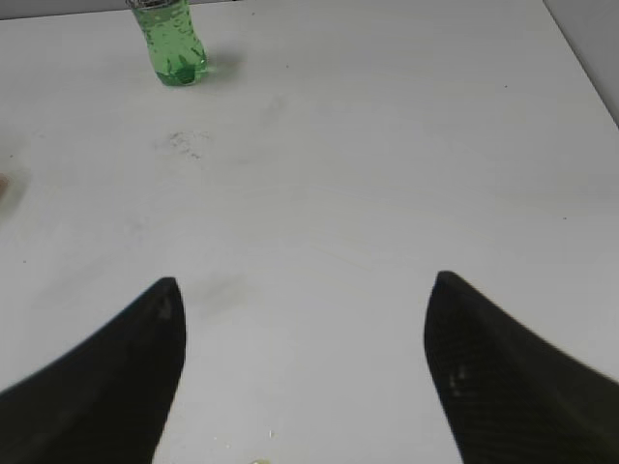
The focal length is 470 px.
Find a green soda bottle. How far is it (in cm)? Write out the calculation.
Location: (171, 43)
Edges: (147, 47), (194, 28)
Size in pixels = sqrt((194 - 147)**2 + (47 - 28)**2) = 51 px
Actual size ~ 5.3 cm
Depth = focal length * actual size / size in pixels = 470 * 5.3 / 51 = 48.8 cm
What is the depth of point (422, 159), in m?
0.451
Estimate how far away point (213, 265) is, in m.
0.397
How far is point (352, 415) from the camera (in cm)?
32.2
